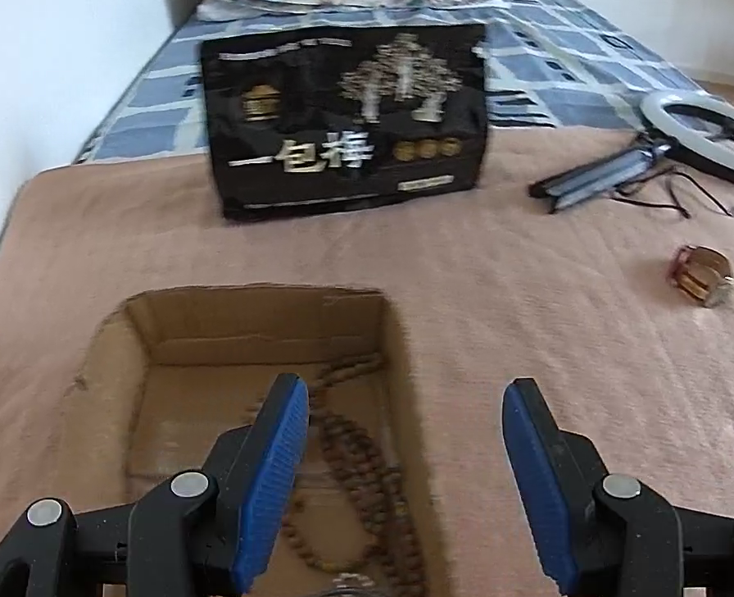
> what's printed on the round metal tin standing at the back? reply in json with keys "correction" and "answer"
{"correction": "it's a flat black bag, not a round metal tin", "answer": "pale trees and chinese characters"}
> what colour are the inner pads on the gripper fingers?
the pads are blue.
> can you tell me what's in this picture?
a gripper with two fingers is over a pinkish blanket with an open cardboard box holding strings of beads, a black printed bag, a ring-shaped white object with a dark stand and cable, and a small shiny item.
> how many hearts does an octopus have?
three hearts
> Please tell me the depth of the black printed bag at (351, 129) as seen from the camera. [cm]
Seen from the camera, the black printed bag at (351, 129) lies at a depth of 38.6 cm.
